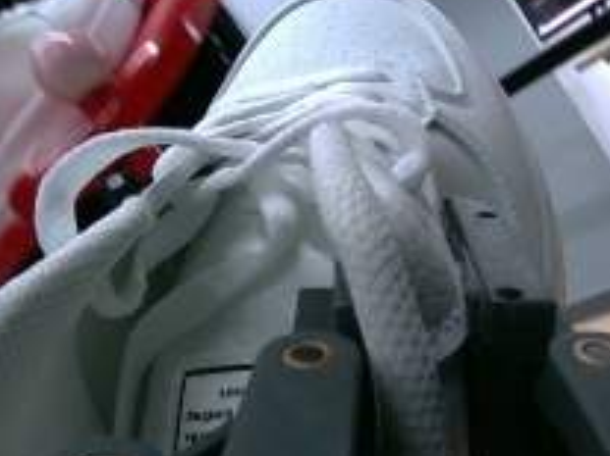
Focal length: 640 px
Point to the held sneaker, then give the depth in m. Not visible? Then just say null.
(402, 113), 0.124 metres

Depth estimate for the surface at (511, 4), please.
1.606 metres

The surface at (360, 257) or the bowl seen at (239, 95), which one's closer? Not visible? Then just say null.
null

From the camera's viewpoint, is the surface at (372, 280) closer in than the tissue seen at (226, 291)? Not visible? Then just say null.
null

